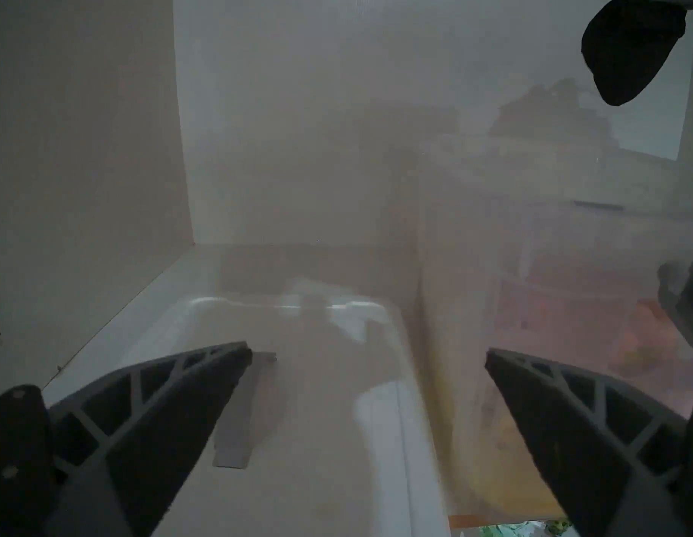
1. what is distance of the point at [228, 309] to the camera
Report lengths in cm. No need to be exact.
47
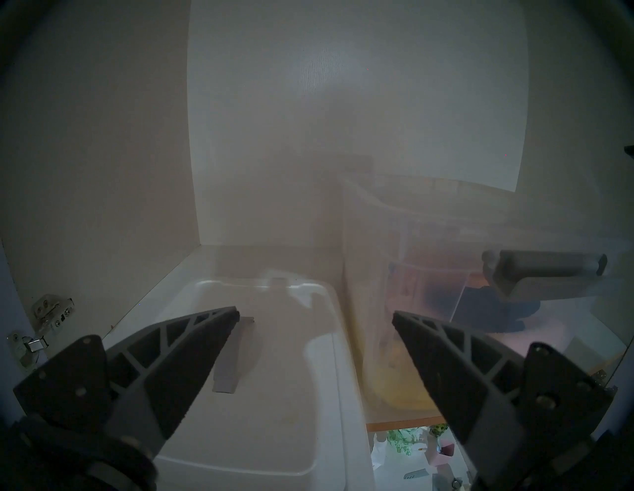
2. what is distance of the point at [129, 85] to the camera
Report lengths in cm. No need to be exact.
33
